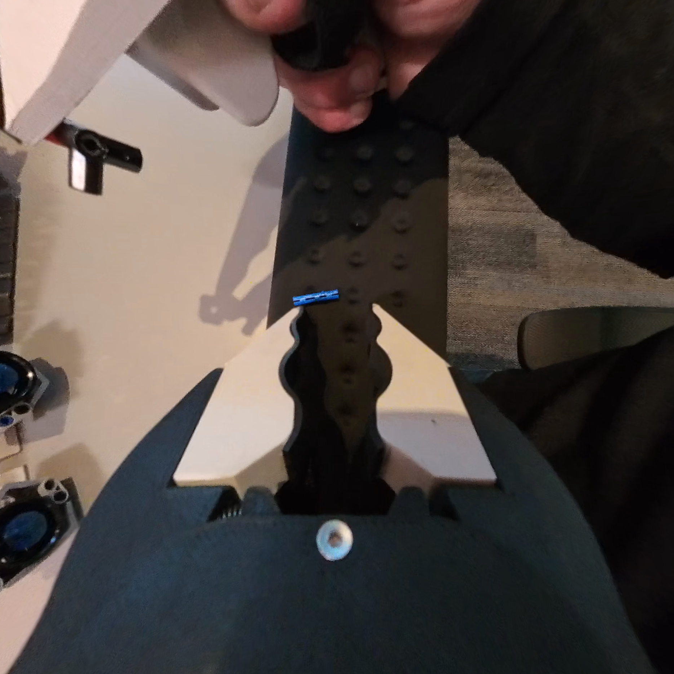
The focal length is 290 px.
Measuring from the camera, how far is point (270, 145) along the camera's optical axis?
198 mm

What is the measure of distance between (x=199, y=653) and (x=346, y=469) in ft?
0.36

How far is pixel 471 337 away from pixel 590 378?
2.609ft

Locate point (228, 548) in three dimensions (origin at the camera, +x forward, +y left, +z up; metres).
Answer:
(0.048, 0.018, -0.035)

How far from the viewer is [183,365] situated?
17.5 cm

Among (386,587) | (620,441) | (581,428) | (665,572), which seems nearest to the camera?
(386,587)

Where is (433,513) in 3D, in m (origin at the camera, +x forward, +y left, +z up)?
(0.065, -0.022, -0.040)

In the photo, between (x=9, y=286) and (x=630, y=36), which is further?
(x=9, y=286)

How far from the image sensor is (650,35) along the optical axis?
0.393 ft

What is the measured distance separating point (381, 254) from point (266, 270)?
0.07 meters

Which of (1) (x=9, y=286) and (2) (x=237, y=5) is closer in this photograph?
(2) (x=237, y=5)

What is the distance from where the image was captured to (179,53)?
0.08 m

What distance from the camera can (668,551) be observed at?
0.11m

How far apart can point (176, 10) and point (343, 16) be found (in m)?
0.05

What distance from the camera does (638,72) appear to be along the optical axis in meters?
0.13

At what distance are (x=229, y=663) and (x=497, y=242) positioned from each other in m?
1.16

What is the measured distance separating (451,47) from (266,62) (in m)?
0.08

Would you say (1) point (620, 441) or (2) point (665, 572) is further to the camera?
(1) point (620, 441)

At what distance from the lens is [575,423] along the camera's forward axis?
0.568ft

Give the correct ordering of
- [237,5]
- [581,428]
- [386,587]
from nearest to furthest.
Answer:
[386,587], [237,5], [581,428]

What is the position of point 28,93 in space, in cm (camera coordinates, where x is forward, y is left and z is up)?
(6.9, 7.3, 5.7)

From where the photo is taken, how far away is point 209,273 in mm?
184

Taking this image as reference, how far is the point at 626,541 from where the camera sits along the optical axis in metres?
0.12
